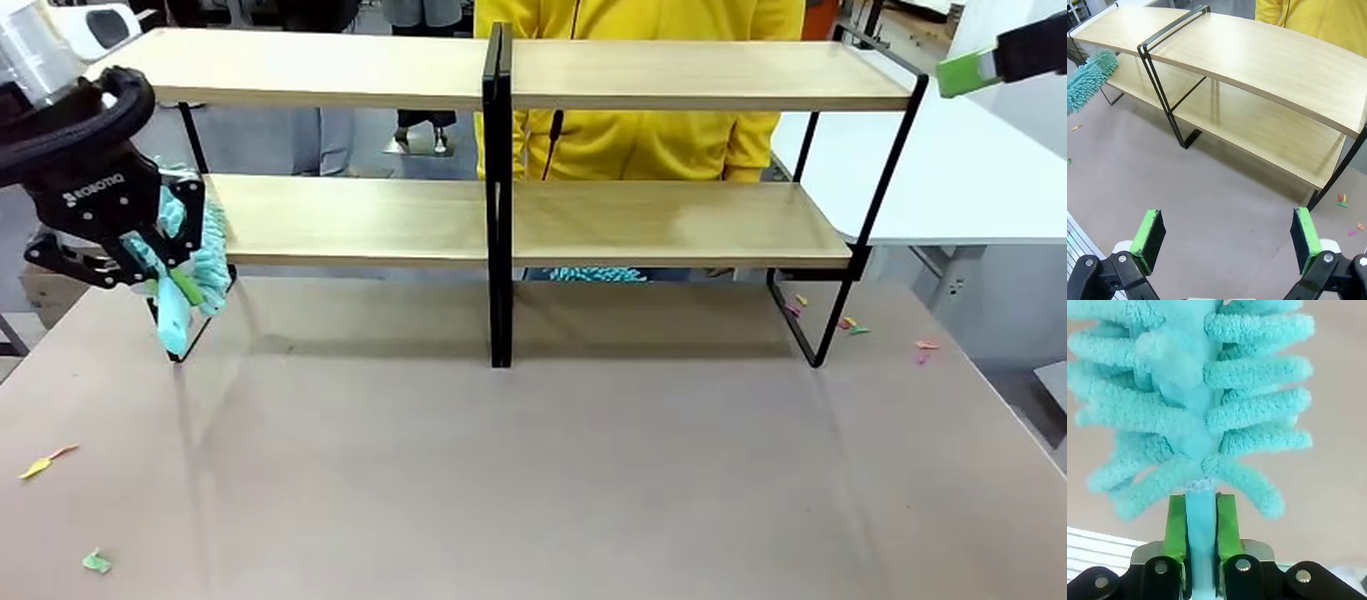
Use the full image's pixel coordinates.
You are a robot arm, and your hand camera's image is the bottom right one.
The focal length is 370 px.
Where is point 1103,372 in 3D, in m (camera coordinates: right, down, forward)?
(-0.032, -0.021, 0.097)

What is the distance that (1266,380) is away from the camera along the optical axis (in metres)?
0.095

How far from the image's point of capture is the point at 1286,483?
0.483 m

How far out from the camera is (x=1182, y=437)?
0.325 ft

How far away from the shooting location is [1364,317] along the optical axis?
39.0cm

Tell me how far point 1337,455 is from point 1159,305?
0.445 meters

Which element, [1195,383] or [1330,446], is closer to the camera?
[1195,383]

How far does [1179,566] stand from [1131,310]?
0.071 metres

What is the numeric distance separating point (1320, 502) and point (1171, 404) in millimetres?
469

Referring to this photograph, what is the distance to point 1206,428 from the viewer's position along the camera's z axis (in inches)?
3.96

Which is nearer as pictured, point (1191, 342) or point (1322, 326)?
point (1191, 342)

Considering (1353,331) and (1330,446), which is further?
(1330,446)

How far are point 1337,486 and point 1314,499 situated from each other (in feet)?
0.130

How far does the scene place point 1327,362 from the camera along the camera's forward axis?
1.335 feet

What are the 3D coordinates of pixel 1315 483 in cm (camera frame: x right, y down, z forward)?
(13.8, 4.7, 50.1)

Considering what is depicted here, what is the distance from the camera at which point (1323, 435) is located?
18.13 inches

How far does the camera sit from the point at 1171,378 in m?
0.089
